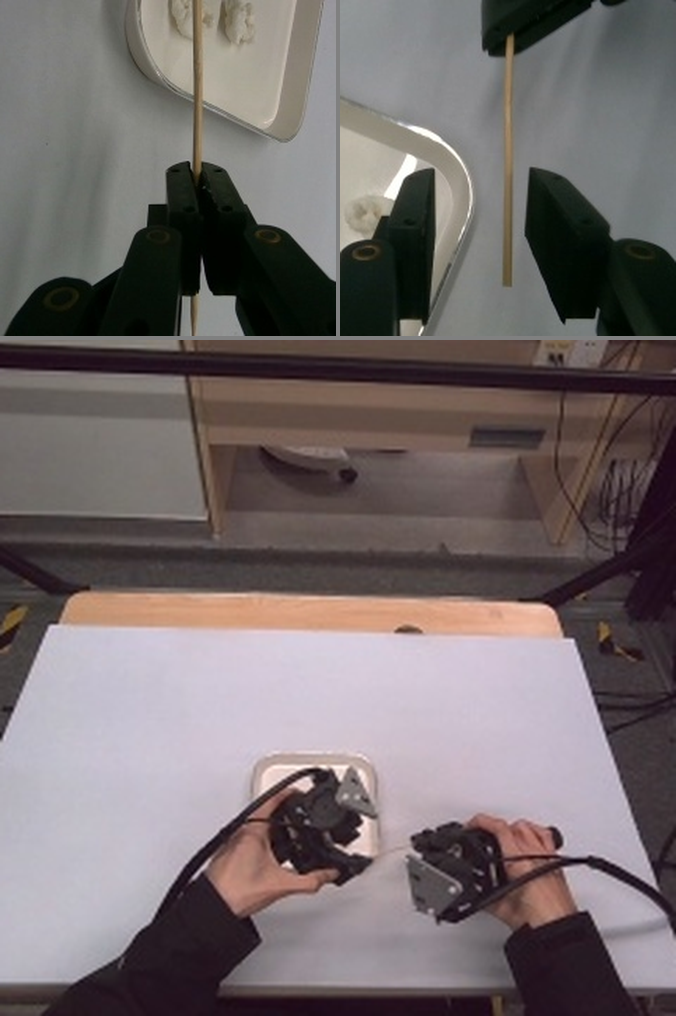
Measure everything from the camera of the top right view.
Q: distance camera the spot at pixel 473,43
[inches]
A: 7.5 inches
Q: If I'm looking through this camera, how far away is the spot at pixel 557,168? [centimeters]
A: 17.7 centimeters
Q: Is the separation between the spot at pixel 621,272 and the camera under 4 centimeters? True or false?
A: False
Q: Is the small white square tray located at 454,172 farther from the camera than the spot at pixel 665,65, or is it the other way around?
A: The spot at pixel 665,65
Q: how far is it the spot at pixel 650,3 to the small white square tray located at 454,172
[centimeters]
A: 15.8 centimeters
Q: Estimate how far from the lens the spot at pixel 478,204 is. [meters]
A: 0.164 meters
